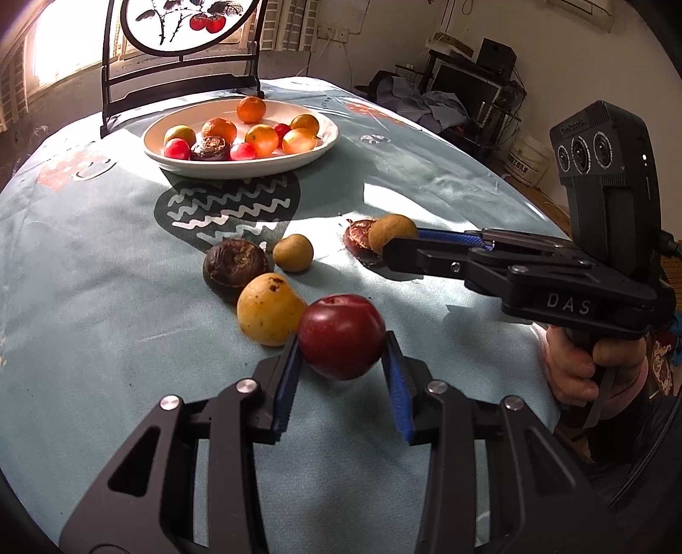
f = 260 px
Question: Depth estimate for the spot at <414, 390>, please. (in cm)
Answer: 7.7 centimeters

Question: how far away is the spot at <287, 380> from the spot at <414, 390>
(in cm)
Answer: 4.4 centimeters

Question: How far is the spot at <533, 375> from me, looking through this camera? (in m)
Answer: 0.142 meters

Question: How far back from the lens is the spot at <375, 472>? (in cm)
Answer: 10.1 centimeters

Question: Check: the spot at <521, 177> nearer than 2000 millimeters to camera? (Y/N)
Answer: Y

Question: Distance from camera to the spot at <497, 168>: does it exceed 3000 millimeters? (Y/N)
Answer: N

